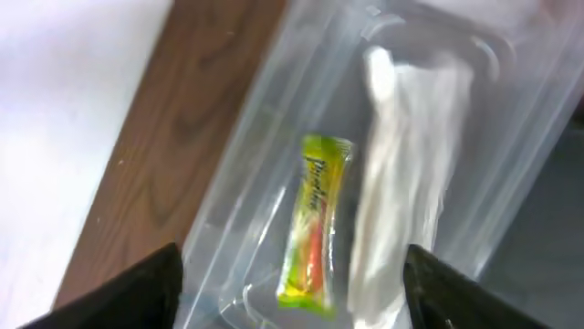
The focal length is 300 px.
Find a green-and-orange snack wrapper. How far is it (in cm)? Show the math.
Pixel: (314, 224)
Edges: (303, 308), (325, 137)
Size in the image = √((325 − 303)² + (308 − 137)²) = 172 px
Real size ≈ 13.6 cm
Depth = focal length × real size ÷ size in the image = 300 × 13.6 ÷ 172 = 23.7 cm
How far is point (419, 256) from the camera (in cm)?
8.5
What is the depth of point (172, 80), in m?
0.313
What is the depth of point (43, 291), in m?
0.336
